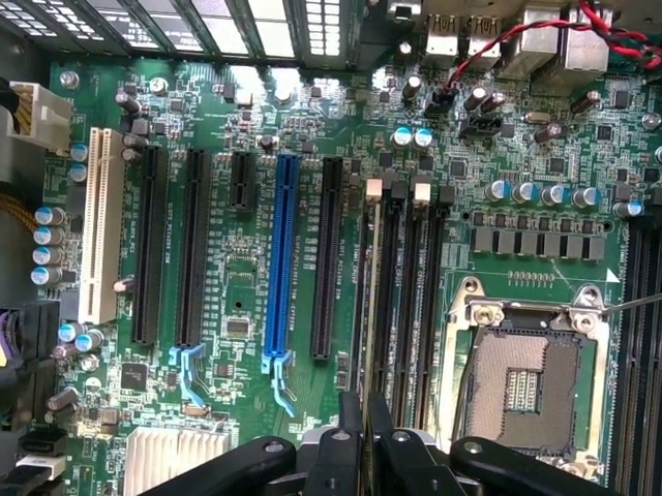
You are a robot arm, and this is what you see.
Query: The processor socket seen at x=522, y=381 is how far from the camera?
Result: around 7.5in
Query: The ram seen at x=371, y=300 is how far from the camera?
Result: around 7.4in
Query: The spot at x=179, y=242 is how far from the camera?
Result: around 7.5in
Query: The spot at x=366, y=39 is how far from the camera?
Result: around 7.4in
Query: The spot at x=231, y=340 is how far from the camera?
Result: around 7.6in
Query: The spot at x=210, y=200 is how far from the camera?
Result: around 7.5in
